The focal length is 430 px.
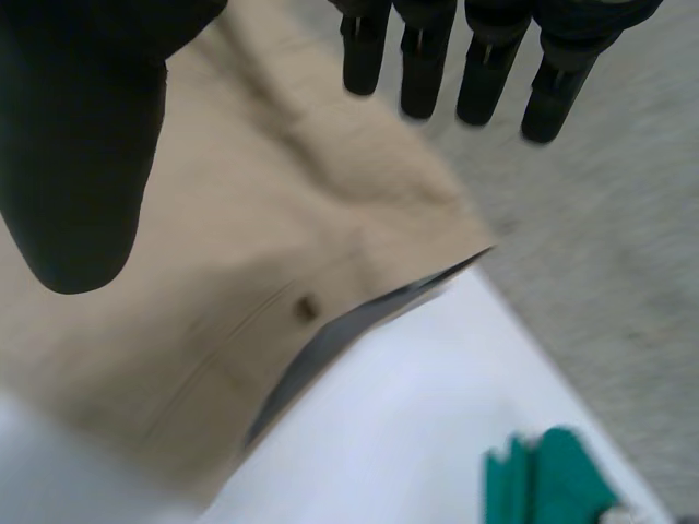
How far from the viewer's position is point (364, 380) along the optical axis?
457 mm

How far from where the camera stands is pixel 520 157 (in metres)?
0.564

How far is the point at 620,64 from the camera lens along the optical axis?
1.597 ft

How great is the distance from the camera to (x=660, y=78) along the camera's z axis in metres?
0.470

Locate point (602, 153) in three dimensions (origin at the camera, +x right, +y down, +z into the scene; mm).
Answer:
(308, -126, 512)

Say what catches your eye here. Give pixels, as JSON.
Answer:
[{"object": "shorts", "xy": [328, 246]}]

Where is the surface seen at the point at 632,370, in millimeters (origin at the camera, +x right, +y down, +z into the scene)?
(362, 142, 538)

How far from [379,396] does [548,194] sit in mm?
336

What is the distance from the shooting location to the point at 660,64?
1.535 ft

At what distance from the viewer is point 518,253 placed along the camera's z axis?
589mm

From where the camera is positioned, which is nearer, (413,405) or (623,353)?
(413,405)

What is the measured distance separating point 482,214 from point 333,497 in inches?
16.05

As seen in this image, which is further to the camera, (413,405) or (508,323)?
(508,323)

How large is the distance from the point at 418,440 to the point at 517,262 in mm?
283

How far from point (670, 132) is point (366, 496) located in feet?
1.646

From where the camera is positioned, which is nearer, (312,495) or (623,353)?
(312,495)

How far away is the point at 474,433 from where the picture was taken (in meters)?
0.489

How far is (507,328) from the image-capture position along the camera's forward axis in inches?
23.49
